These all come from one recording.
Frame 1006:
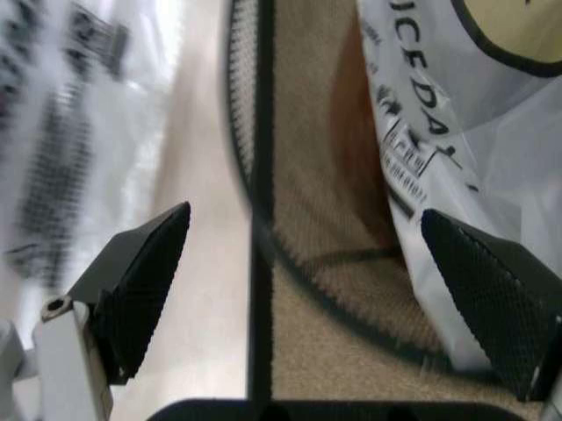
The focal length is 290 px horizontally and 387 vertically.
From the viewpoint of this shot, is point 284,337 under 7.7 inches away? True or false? False
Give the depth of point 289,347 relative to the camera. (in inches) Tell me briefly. 16.8 inches.
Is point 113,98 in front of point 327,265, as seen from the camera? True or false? True
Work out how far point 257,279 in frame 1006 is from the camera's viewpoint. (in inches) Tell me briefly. Close to 17.2 inches.
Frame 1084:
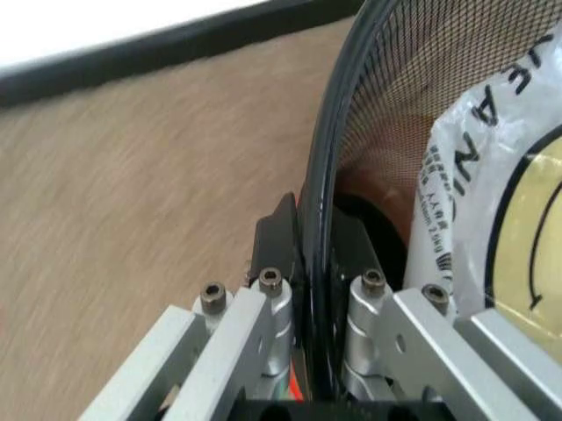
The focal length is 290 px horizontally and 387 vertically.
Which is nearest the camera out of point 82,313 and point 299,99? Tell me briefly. Should be point 82,313.
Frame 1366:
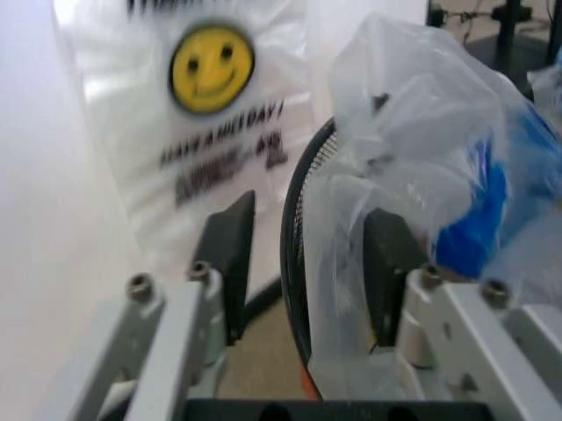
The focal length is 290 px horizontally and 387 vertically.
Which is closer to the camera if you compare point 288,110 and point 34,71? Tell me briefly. Point 34,71, by the look of it.
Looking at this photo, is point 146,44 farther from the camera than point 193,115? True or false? False
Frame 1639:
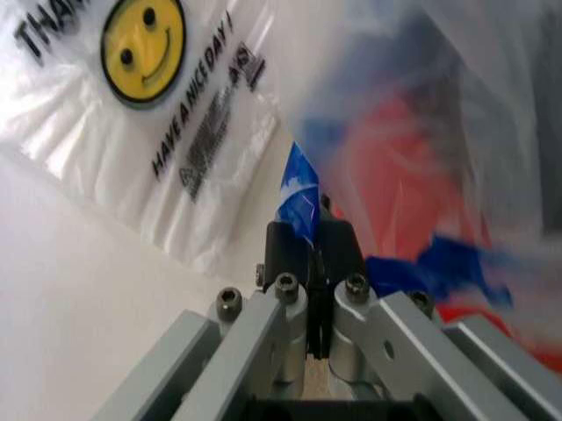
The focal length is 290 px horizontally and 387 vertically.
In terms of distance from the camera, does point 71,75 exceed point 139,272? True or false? False
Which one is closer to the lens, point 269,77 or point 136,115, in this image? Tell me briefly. Point 136,115 is in front.
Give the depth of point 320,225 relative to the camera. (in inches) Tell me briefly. Roughly 4.8 inches.
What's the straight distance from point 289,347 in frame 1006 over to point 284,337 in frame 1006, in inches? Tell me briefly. They're about 0.6 inches apart.
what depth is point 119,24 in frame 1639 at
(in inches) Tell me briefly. About 13.4 inches.
